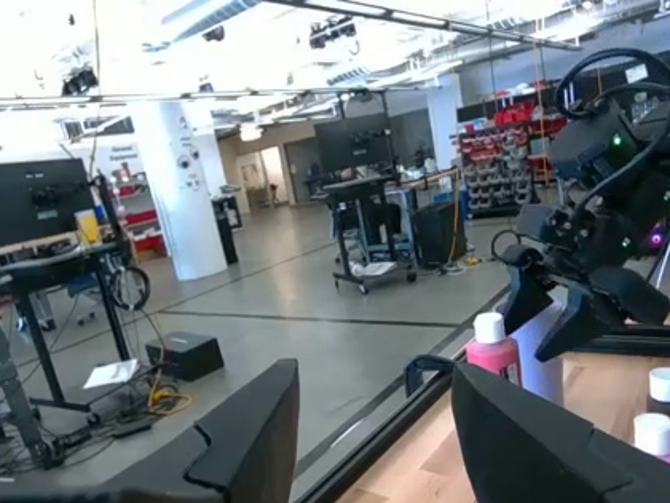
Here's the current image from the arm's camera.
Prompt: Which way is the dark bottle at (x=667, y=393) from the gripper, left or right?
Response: right

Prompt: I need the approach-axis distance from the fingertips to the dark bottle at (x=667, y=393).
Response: 0.280 m

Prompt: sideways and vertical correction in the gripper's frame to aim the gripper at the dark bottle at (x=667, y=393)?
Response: 0.272 m to the right; 0.171 m down

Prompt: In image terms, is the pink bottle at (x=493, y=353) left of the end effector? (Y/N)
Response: N

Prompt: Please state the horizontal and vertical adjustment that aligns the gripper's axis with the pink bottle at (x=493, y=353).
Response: 0.144 m to the right; 0.167 m down

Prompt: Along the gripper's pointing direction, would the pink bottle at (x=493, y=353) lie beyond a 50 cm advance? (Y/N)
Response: N

